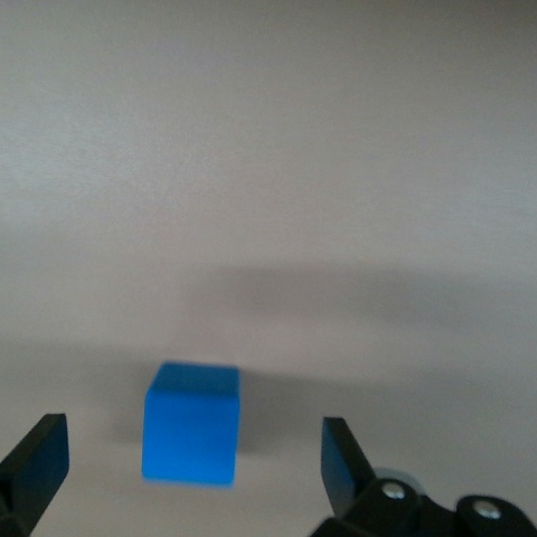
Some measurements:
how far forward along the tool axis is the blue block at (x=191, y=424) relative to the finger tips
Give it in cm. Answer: 5.4 cm.
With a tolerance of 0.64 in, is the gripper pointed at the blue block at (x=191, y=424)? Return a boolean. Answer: False
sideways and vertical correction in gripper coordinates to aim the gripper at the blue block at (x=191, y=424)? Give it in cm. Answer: 0.7 cm to the left, 2.5 cm down.
